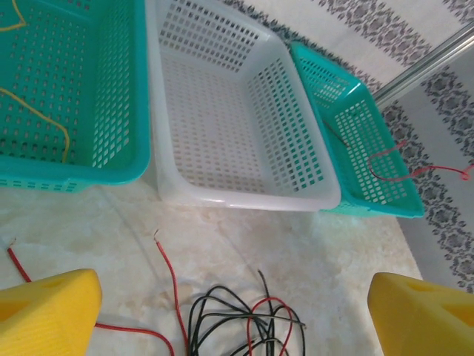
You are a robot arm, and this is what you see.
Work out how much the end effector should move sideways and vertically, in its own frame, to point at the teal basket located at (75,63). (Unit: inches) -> 8.1 to the left / 1.7 up
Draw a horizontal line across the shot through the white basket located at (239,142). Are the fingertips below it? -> Yes
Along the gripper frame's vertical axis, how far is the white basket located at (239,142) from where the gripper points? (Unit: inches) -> 3.3 down
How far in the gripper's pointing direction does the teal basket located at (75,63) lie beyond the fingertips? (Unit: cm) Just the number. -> 33.1
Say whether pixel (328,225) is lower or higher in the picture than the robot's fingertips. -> Higher
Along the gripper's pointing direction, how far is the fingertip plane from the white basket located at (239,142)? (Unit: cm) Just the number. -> 39.4
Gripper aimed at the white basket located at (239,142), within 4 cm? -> No
